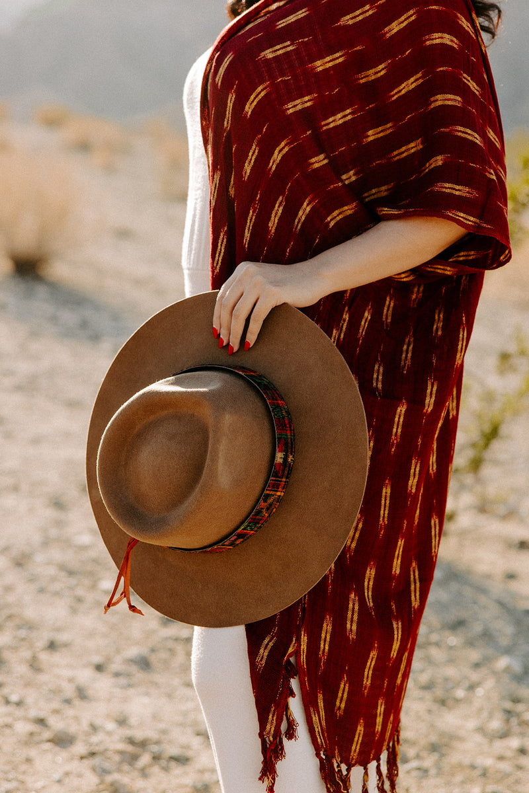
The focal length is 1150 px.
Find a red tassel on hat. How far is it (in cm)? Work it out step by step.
Location: (125, 581)
Edge pixels: (106, 613), (131, 536)
Span in the image = sqrt((131 - 106)**2 + (613 - 536)**2) = 81 px
Physical span ~ 9.2 cm
Depth = focal length * physical span / span in the image = 1150 * 9.2 / 81 = 130.6 cm
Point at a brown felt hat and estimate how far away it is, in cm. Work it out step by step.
Location: (227, 464)
Edge pixels: (215, 293), (215, 626)
Span in the image = 626 - 293 = 333 px
Physical span ~ 36.6 cm
Depth = focal length * physical span / span in the image = 1150 * 36.6 / 333 = 126.4 cm
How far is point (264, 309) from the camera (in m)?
1.23
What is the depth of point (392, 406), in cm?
136.6
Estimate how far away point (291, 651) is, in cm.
134.8
